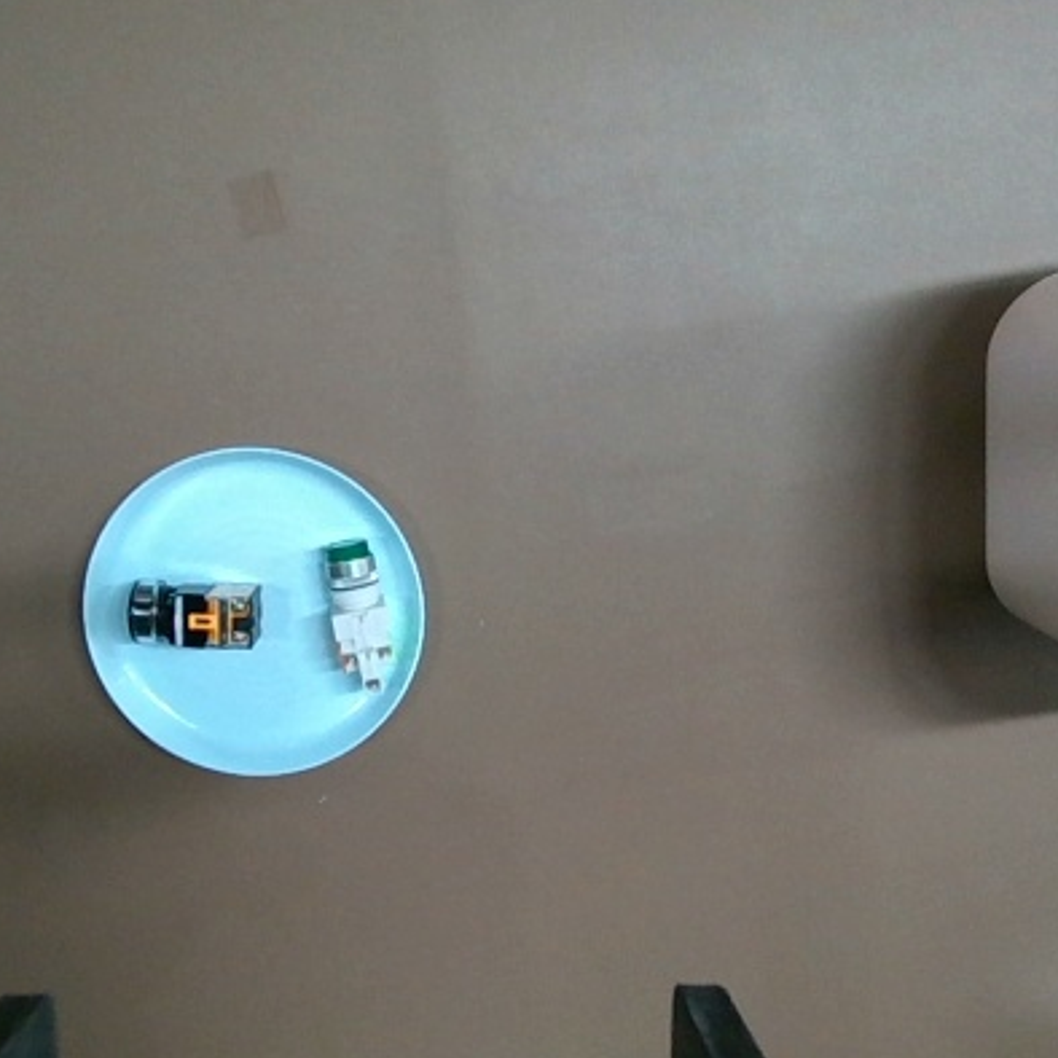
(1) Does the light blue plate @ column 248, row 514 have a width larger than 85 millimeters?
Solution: yes
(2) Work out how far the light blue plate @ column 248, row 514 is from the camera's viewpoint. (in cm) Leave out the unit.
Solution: 56.7
